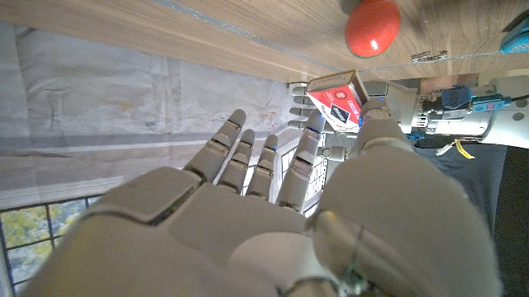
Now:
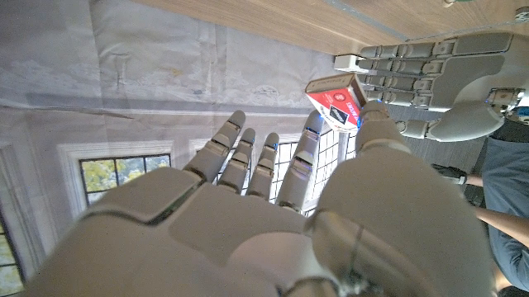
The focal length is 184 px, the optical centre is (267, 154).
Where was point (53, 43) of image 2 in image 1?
out of view
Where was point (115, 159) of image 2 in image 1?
[47, 205]
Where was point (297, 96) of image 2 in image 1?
[257, 120]
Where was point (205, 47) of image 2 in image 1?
[157, 79]
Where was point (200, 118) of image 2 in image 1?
[154, 150]
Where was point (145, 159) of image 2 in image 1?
[88, 200]
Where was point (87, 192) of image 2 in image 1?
[6, 248]
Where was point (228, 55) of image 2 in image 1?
[183, 86]
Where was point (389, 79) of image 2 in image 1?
hidden
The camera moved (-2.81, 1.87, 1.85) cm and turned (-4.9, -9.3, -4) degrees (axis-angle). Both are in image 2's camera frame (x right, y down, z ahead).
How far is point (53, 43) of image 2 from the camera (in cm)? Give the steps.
In image 1: out of view, so can't triangulate
Estimated depth ~ 32.2 cm
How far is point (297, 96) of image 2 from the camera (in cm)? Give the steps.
In image 1: (257, 120)
Lens distortion: small
With the camera's turn undone = (257, 120) rotated by (4.9, 9.3, 4) degrees = (290, 104)
Parallax in y = 104 - 96 = 8 px, too small to triangulate
Estimated depth ~ 66.7 cm
